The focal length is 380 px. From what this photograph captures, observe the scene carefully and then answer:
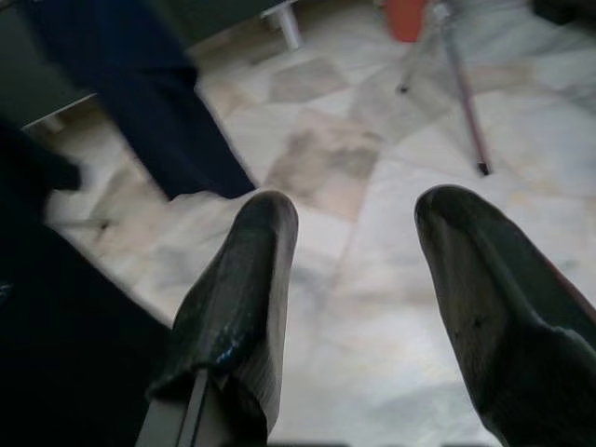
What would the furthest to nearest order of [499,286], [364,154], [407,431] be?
[364,154], [407,431], [499,286]

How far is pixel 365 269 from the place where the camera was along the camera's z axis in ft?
2.759

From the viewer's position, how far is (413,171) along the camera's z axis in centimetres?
95.0

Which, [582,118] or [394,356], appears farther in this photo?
[582,118]

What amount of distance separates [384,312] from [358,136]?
1.732 ft

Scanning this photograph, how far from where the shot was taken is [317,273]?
2.850 feet

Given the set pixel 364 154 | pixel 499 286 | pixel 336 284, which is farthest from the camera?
pixel 364 154

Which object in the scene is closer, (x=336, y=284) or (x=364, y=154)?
(x=336, y=284)

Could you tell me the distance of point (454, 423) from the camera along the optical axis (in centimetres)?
63.1

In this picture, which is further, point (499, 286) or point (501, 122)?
point (501, 122)

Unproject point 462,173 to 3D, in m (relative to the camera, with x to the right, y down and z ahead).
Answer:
(0.396, -0.107, 0.904)

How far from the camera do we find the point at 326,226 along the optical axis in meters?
0.933

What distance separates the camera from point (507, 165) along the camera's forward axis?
0.883 meters

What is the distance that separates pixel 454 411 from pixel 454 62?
69.8cm

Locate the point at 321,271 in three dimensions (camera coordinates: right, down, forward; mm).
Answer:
(54, 124, 869)

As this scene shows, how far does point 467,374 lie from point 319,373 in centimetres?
72.5

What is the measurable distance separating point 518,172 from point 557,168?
0.266 ft

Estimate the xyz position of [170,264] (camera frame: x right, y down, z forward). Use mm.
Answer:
(-341, 123, 1002)

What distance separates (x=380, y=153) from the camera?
1018 mm

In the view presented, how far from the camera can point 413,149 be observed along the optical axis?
99.3 cm

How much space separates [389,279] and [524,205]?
0.343 meters

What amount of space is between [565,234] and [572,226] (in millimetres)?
23

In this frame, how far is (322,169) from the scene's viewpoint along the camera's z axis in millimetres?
1052
